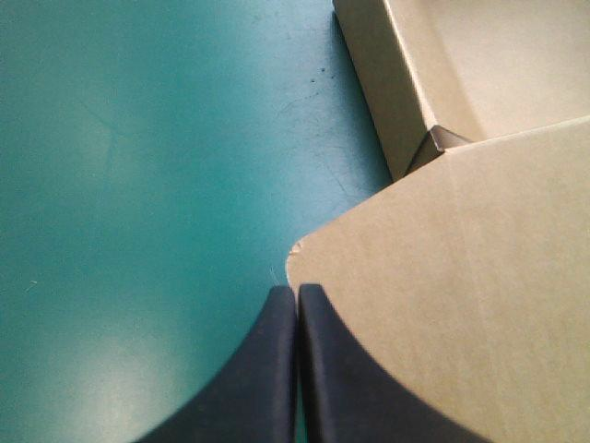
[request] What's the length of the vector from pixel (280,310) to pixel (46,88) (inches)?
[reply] 13.9 in.
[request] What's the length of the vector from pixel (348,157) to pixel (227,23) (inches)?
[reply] 6.2 in.
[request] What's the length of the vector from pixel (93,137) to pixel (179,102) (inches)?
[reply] 2.8 in.
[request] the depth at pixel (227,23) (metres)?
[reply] 0.385 m.
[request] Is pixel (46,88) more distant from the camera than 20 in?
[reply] No.
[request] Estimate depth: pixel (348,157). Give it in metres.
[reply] 0.345 m.
